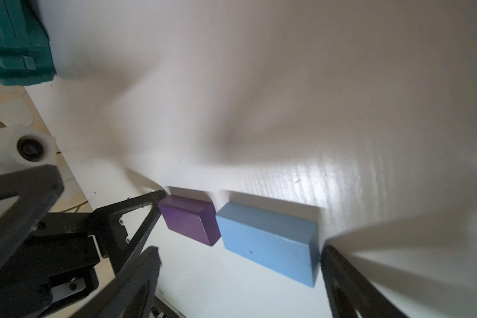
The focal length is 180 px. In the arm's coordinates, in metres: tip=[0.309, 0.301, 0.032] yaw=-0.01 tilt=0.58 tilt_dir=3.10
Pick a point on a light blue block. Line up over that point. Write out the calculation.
Light blue block: at (267, 243)
Where the gripper would land: (248, 244)
Offset right in the image ≈ 0.011 m
Offset up in the image ≈ 0.009 m
Image right, in the arm's axes = (cos(yaw), sin(yaw)) = (cos(-0.01), sin(-0.01)) = (1.000, -0.010)
Image up, in the arm's axes = (-sin(yaw), cos(yaw)) = (0.010, 1.000)
Move = offset right × image right + offset up × image up = 0.011 × (1.000, -0.010) + 0.009 × (0.010, 1.000) = (0.011, 0.009) m
Target = tip + move = (0.309, 0.301) + (0.011, 0.009) = (0.320, 0.310) m
Length of the move = √(0.011² + 0.009²) = 0.014 m
Lined up before the move (within 0.02 m)? 0.014 < 0.02, so yes
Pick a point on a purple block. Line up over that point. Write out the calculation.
Purple block: at (190, 218)
Where the gripper would land: (248, 244)
Offset right in the image ≈ -0.050 m
Offset up in the image ≈ -0.008 m, ignoring height (the point only appears above the landing spot because of the viewpoint)
Image right, in the arm's axes = (cos(yaw), sin(yaw)) = (cos(-0.01), sin(-0.01)) = (1.000, -0.010)
Image up, in the arm's axes = (-sin(yaw), cos(yaw)) = (0.010, 1.000)
Move = offset right × image right + offset up × image up = -0.050 × (1.000, -0.010) + (-0.008) × (0.010, 1.000) = (-0.050, -0.007) m
Target = tip + move = (0.309, 0.301) + (-0.050, -0.007) = (0.259, 0.294) m
Length of the move = √((-0.050)² + (-0.007)²) = 0.050 m
Lined up before the move (within 0.02 m)? 0.050 ≥ 0.02, so no
